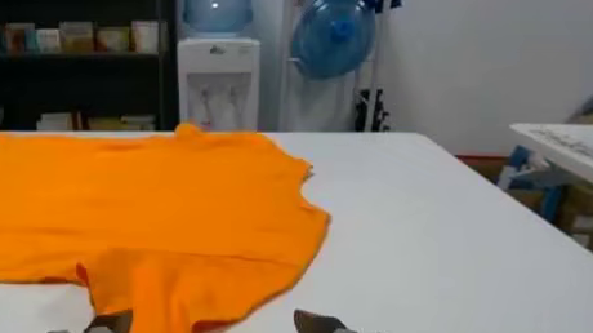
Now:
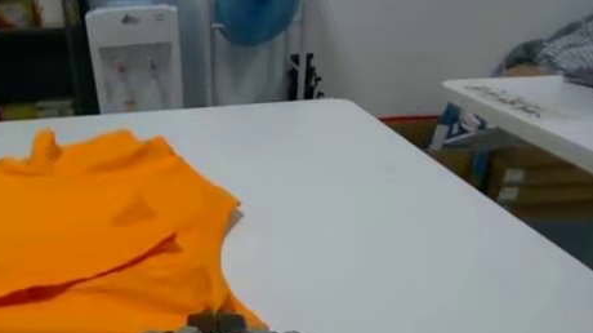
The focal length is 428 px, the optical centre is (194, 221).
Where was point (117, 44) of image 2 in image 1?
[204, 71]
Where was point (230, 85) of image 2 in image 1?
[299, 114]
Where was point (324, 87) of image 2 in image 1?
[390, 121]
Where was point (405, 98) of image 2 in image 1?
[472, 138]
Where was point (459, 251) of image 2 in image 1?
[512, 251]
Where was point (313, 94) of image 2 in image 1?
[380, 127]
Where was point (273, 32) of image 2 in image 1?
[346, 69]
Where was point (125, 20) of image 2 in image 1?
[213, 50]
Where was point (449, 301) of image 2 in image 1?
[500, 280]
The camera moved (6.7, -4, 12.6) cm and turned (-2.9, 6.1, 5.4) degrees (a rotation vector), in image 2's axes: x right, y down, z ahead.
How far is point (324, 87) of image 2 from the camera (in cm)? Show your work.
Match in image 1: (390, 121)
Lens distortion: small
With the camera's turn undone = (390, 121) rotated by (2.9, -6.1, -5.4) degrees = (329, 87)
Shift in x = 329 - 324 = 5 px, too small to triangulate
Estimated depth ~ 187.1 cm
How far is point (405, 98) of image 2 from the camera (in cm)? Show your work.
Match in image 1: (472, 138)
Lens distortion: small
With the camera's turn undone = (472, 138) rotated by (2.9, -6.1, -5.4) degrees = (405, 98)
Shift in x = 405 - 405 = 0 px, too small to triangulate
Estimated depth ~ 191.4 cm
